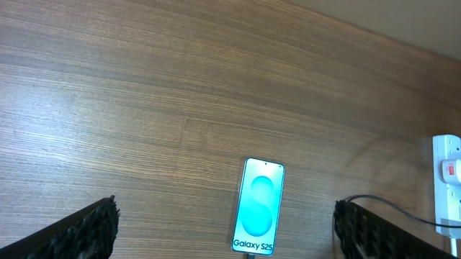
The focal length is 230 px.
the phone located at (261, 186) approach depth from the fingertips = 9 inches
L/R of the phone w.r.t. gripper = right
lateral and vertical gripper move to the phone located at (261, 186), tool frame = 2 inches to the right, 7 inches down
